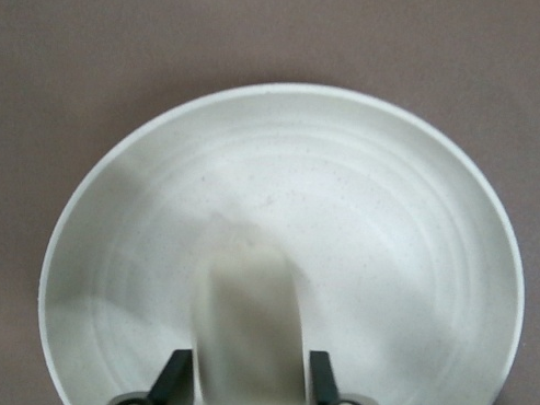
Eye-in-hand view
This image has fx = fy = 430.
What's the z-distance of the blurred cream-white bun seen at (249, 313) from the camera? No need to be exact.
16 cm
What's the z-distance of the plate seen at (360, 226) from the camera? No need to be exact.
18 cm
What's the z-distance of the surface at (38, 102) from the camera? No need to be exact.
17 cm
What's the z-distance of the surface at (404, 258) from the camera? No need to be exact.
18 cm
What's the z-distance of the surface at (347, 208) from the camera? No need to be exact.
17 cm
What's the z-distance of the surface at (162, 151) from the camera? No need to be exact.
16 cm
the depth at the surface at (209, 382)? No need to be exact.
16 cm
